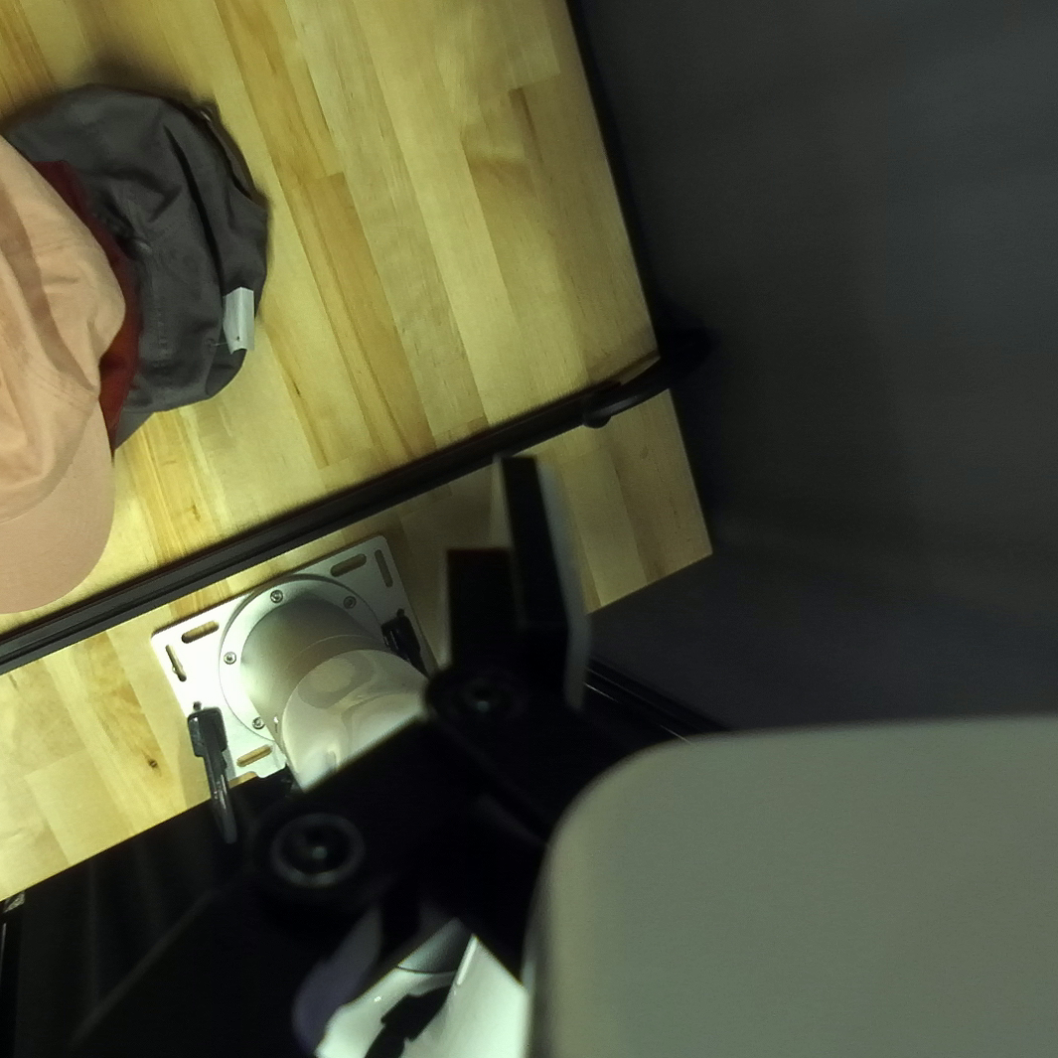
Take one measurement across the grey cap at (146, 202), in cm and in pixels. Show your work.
Actual size: about 18.7 cm
Endpoints: (103, 86), (216, 392)
Size in the image = sqrt((216 - 103)^2 + (392 - 86)^2) = 326 px
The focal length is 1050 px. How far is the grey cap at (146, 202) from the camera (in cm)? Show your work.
Depth = focal length * actual size / size in the image = 1050 * 18.7 / 326 = 60.2 cm
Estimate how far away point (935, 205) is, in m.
0.550
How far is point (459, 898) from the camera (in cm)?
10.4
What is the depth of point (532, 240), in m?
0.764
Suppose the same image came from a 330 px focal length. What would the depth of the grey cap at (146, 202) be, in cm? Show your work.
Depth = focal length * actual size / size in the image = 330 * 18.7 / 326 = 18.9 cm
